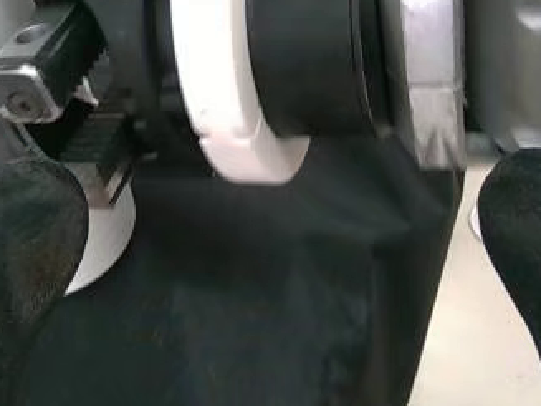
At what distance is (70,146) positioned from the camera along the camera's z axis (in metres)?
0.116

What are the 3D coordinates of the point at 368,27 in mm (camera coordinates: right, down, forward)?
(14, -25, 96)

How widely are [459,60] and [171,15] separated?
0.144 feet

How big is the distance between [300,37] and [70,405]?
12.3 centimetres

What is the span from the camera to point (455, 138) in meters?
0.102

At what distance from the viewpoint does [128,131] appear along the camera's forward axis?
11.7 cm

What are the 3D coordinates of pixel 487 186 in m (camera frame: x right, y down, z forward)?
(0.031, -0.003, 0.100)

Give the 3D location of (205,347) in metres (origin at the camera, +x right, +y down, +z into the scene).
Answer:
(-0.018, 0.038, 0.186)

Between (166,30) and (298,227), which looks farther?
(298,227)

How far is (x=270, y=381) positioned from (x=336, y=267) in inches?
1.53

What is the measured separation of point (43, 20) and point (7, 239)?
0.157ft

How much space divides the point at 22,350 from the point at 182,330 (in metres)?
0.112

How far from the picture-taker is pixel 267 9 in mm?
98

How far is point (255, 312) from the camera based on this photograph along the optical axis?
0.191m

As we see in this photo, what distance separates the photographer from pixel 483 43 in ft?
0.302

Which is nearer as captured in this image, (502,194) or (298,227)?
(502,194)

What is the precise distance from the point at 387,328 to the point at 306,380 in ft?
0.098

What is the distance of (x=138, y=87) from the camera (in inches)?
4.37

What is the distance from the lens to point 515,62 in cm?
9.1

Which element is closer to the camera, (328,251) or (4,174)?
(4,174)

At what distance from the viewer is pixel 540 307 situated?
8.8 centimetres
